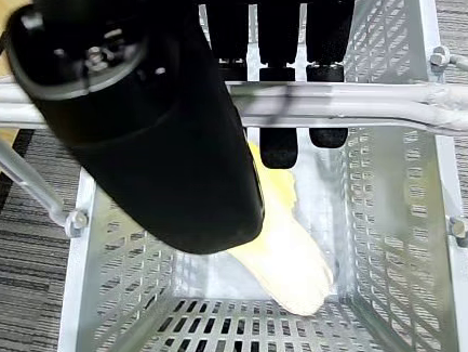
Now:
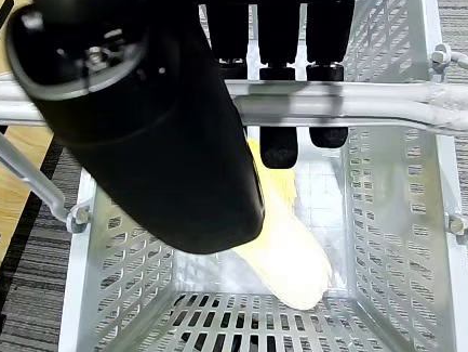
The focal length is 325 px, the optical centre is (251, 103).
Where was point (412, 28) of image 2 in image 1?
[411, 30]
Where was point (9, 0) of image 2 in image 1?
out of view
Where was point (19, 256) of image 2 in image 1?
out of view
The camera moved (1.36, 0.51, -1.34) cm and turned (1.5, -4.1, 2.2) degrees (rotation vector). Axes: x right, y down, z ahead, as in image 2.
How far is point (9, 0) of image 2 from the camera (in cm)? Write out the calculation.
In image 1: out of view, so can't triangulate
Estimated depth ≈ 53.9 cm
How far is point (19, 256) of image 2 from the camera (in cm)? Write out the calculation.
In image 1: out of view, so can't triangulate
Estimated depth ≈ 58.9 cm
